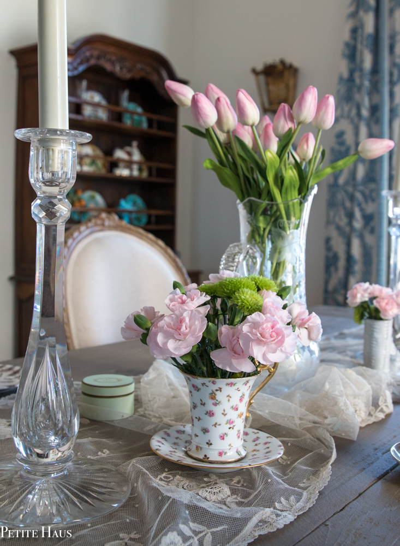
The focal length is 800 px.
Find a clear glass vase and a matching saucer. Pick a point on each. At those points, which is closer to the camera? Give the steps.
Clear glass vase: at (273, 242), depth ≈ 112.4 cm
Matching saucer: at (183, 437), depth ≈ 90.9 cm
Compare the depths: 90.9 < 112.4
Closer: matching saucer
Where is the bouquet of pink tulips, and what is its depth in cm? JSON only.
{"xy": [267, 143], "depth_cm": 114.6}
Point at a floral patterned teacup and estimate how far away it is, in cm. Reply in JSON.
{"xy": [218, 417], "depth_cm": 85.8}
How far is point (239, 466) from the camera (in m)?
0.83
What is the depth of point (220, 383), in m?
0.84
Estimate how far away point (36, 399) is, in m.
0.78
